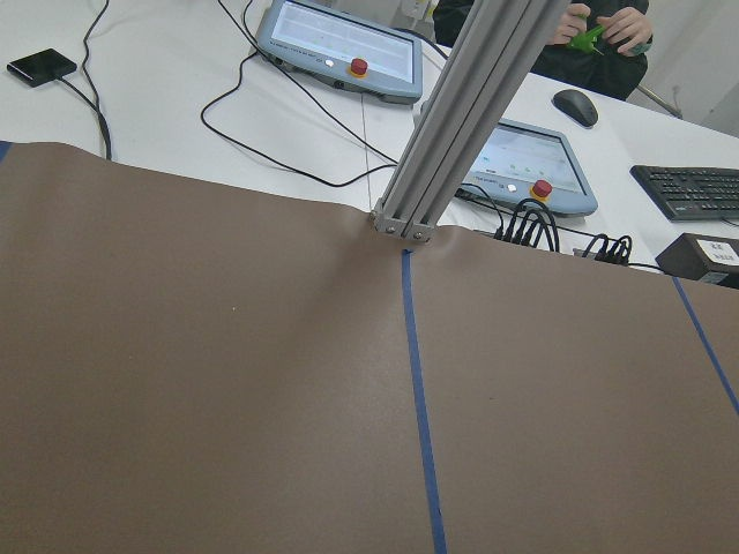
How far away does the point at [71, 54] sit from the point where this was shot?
77.1 centimeters

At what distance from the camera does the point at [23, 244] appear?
44.5 centimeters

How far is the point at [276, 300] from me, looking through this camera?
49.2 centimeters

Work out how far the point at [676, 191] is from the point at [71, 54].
109.8 centimeters

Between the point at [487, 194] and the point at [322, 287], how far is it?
41.7 centimeters

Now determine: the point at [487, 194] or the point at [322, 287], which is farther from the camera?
The point at [487, 194]

